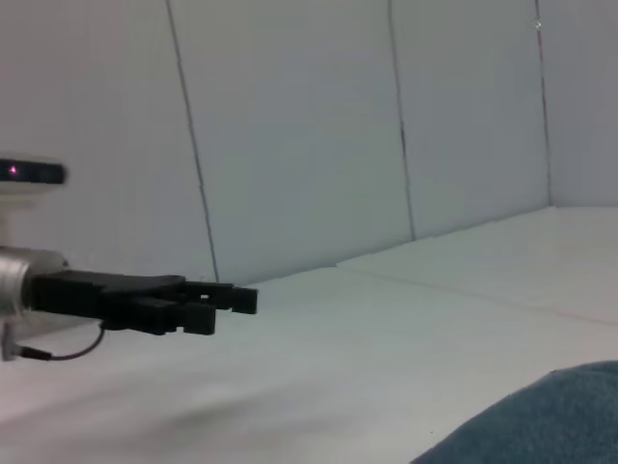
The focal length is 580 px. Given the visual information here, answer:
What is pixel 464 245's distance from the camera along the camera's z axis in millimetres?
1015

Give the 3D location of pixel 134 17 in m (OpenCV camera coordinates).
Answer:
(-0.240, -0.287, 0.785)

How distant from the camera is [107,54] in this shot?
0.775m

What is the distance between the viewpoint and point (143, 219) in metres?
0.833

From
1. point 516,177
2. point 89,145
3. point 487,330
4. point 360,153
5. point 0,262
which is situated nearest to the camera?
point 0,262

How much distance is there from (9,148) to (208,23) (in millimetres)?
314

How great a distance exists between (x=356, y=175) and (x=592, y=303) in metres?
0.463

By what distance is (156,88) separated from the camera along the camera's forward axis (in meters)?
0.811

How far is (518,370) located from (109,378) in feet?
1.300

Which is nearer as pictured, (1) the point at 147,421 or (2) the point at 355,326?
(1) the point at 147,421

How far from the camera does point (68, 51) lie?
753 millimetres

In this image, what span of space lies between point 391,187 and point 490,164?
23.5 cm

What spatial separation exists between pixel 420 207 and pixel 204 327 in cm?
73.0

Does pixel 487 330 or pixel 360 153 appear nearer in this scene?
pixel 487 330

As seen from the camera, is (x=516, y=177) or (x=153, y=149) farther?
(x=516, y=177)

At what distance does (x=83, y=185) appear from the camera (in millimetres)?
788

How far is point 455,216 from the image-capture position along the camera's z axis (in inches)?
44.01

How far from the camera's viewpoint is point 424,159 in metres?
1.058

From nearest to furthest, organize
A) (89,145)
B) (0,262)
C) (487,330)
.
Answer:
(0,262) → (487,330) → (89,145)

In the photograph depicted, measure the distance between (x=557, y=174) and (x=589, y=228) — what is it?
0.224m

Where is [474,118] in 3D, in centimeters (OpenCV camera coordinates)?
(29.8, -21.6, 110.0)

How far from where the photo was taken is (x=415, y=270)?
0.887 meters

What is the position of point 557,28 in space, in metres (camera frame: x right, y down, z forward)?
(0.457, -0.387, 1.115)
